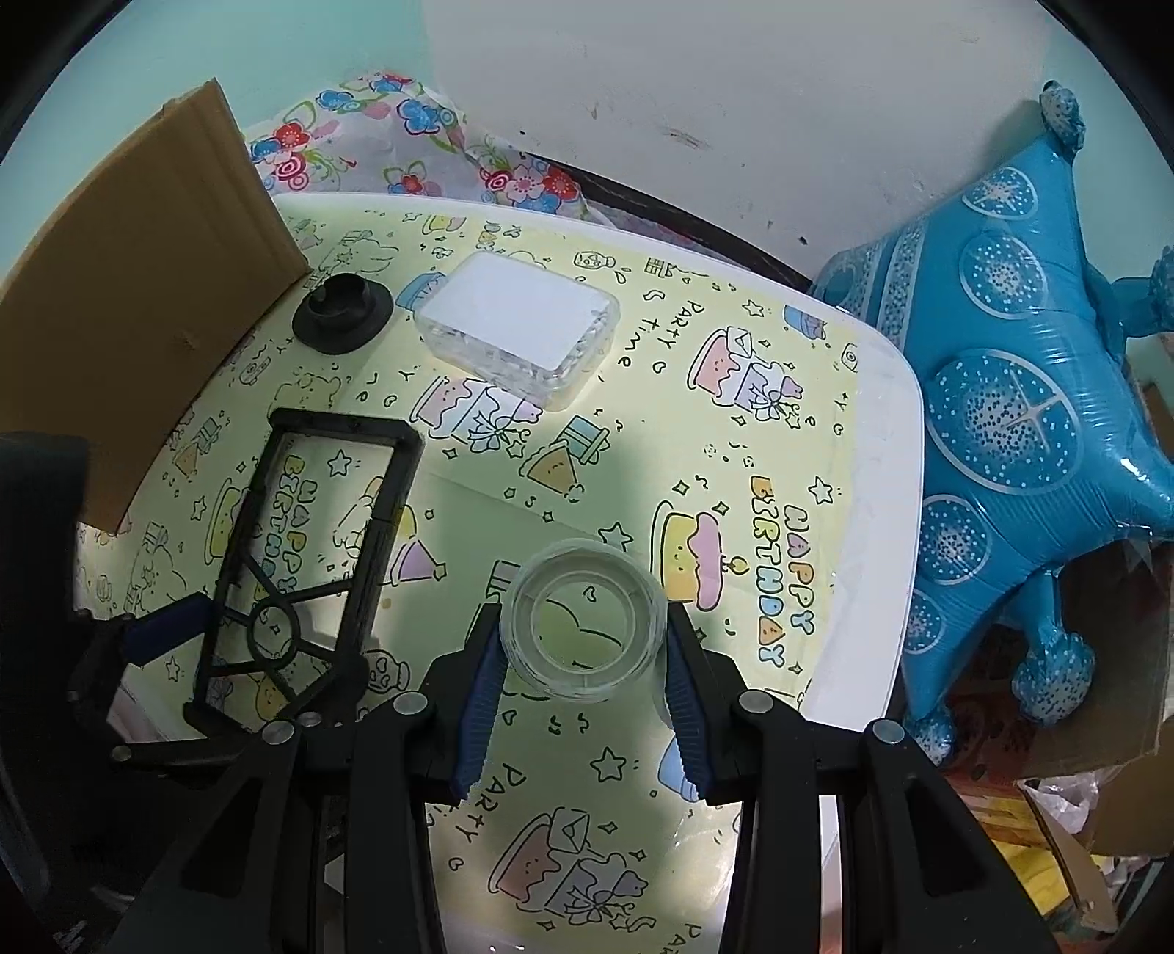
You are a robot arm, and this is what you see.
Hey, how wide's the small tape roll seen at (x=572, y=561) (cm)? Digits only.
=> 4.3
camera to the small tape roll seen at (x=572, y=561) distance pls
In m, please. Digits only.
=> 0.121
